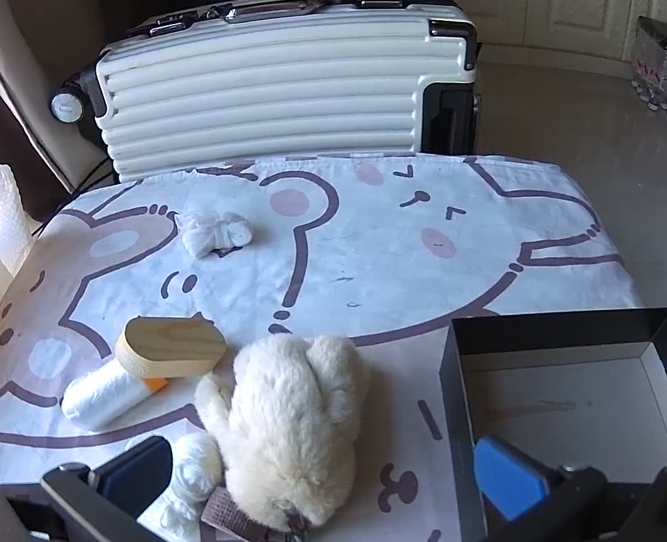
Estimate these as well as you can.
pixel 636,50 depth value (centimeters):
111.5
pixel 216,386 depth value (centimeters):
33.6
pixel 63,116 depth value (centimeters):
52.9
pixel 200,468 depth value (centimeters):
27.3
pixel 274,106 depth value (centimeters):
54.4
pixel 166,96 depth value (centimeters):
52.5
pixel 62,72 observed depth (centimeters):
53.7
pixel 200,468 distance from pixel 216,386 (centimeters):
7.4
